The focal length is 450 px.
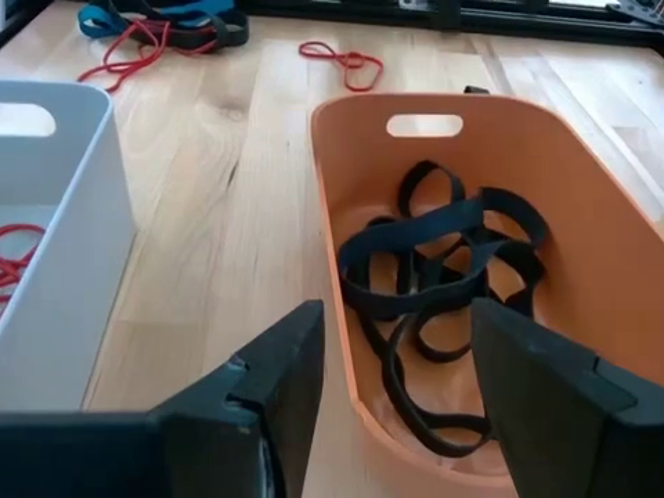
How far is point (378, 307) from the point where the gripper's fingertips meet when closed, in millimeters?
120

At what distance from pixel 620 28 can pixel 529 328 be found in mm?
608

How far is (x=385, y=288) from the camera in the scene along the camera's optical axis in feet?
0.83

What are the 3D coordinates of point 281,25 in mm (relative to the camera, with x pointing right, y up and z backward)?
(-56, 248, -500)

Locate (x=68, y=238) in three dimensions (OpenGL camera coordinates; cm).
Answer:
(-10.1, 0.4, -17.5)

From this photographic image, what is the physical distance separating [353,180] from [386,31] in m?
0.31

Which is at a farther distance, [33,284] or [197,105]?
[197,105]

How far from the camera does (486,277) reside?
0.775 feet

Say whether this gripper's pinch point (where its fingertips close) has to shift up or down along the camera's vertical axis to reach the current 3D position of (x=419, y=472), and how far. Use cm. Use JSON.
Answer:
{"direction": "down", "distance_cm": 4.5}

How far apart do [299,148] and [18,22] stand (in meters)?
0.33

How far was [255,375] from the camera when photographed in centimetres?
6.9

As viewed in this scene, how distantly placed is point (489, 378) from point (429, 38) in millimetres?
500

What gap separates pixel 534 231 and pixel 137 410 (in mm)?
230

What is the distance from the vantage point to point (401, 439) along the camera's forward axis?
198mm

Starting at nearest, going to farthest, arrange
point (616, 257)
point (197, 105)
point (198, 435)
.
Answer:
point (198, 435), point (616, 257), point (197, 105)

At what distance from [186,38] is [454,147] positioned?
299 millimetres

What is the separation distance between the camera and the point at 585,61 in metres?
0.50

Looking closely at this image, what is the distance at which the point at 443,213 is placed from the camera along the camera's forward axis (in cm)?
24.1

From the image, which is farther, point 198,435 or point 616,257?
point 616,257

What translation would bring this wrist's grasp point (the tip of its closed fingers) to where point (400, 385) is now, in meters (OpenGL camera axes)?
(0.016, -0.043, -0.093)

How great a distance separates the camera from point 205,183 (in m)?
0.31

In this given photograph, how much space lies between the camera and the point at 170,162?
0.32m

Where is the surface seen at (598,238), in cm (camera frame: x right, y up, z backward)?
(13.4, 0.5, -22.1)

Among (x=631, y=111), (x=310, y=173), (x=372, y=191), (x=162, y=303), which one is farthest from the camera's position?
(x=631, y=111)

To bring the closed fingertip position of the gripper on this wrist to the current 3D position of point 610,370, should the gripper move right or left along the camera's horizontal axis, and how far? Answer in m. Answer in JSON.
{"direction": "right", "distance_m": 0.029}

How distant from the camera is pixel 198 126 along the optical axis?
0.35m

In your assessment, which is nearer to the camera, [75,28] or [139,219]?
[139,219]
